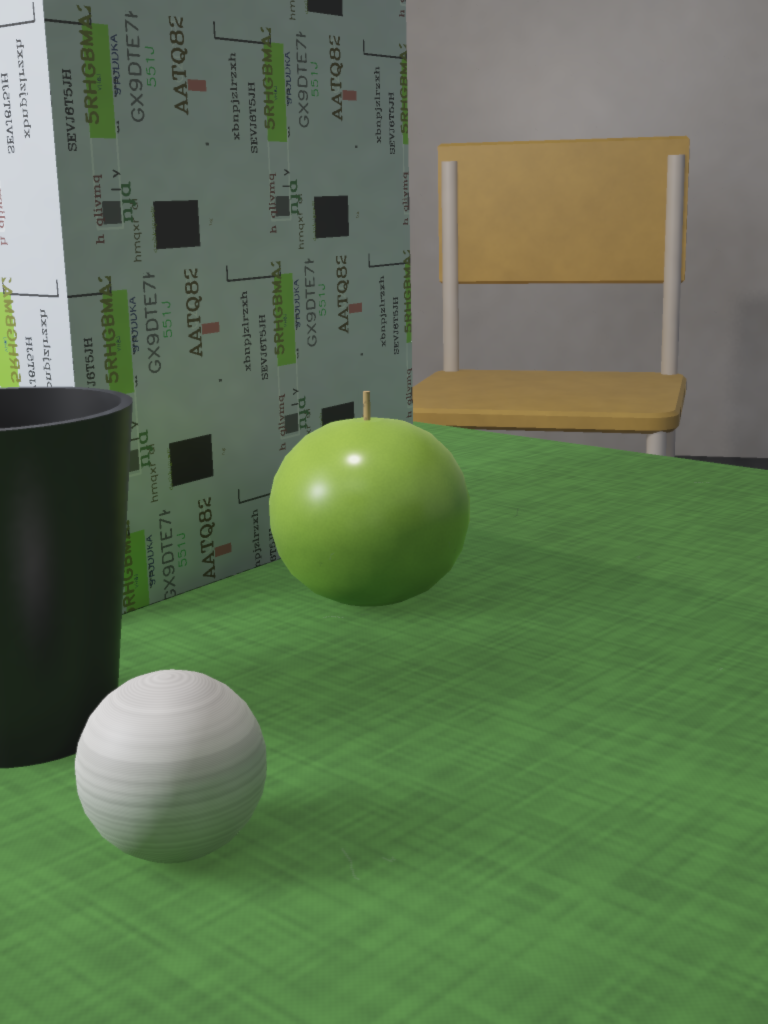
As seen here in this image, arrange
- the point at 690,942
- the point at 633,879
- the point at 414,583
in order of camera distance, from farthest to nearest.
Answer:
1. the point at 414,583
2. the point at 633,879
3. the point at 690,942

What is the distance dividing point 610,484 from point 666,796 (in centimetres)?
33.8

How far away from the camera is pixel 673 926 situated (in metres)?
0.258

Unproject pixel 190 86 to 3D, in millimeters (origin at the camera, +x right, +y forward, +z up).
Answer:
(-68, 448, 150)

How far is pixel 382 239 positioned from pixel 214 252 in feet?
0.333

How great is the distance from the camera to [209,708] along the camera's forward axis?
27.5 cm

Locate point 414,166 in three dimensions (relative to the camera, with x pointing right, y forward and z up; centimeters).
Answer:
(8.9, 370.3, 100.9)

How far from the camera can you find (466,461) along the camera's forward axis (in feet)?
2.290

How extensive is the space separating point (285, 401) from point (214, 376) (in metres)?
0.042

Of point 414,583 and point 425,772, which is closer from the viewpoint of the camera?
point 425,772

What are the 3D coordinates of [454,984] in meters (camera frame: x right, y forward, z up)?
(0.013, 0.241, -0.090)

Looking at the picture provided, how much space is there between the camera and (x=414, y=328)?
150.45 inches

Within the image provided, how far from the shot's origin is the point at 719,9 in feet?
11.135

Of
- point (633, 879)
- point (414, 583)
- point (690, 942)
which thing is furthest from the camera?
point (414, 583)

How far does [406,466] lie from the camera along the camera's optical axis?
43.0cm

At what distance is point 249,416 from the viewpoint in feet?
1.622

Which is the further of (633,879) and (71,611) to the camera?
(71,611)

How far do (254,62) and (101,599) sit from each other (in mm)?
234

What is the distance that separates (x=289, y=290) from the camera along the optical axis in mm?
503

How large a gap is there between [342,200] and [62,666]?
0.857 feet

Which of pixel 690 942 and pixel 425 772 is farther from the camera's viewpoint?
pixel 425 772

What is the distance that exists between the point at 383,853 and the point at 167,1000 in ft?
0.218

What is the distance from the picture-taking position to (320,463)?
43.3 cm
